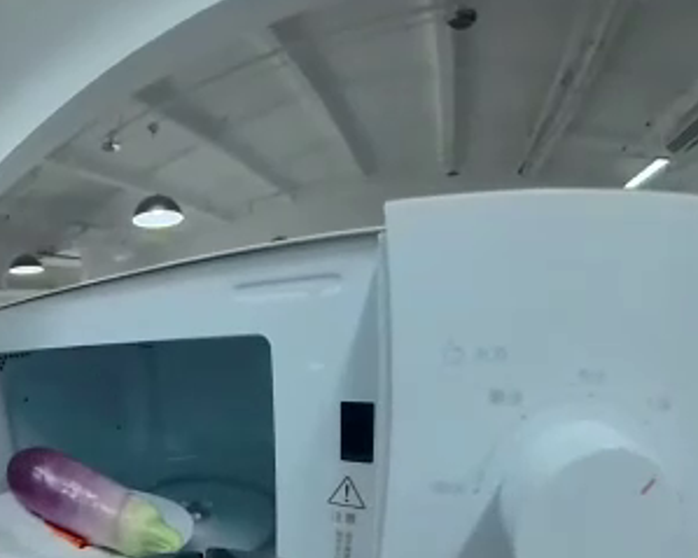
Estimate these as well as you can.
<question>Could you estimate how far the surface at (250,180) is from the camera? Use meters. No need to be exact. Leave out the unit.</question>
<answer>5.50</answer>
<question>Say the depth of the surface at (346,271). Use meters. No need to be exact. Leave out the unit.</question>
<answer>0.13</answer>
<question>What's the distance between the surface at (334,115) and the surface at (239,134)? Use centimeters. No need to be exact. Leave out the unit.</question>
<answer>119</answer>
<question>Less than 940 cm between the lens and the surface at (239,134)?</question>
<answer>yep</answer>
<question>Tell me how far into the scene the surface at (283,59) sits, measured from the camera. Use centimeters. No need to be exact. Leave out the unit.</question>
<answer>333</answer>
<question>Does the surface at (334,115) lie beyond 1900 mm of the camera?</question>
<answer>yep</answer>
